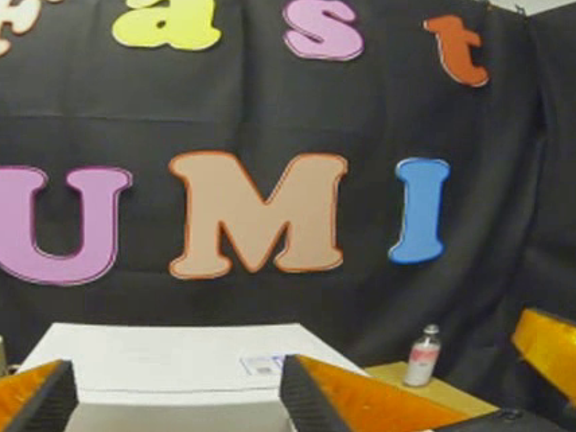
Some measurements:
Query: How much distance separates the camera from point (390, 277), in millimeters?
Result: 889 mm, roughly.
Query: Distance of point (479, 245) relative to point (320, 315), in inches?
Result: Around 15.0 in.
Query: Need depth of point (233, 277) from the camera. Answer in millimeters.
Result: About 786 mm from the camera.
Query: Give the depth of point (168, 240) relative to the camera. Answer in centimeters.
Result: About 74.4 cm from the camera.
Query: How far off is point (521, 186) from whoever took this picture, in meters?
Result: Roughly 0.889 m from the viewpoint.
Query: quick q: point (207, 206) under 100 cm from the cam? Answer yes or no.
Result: Yes.
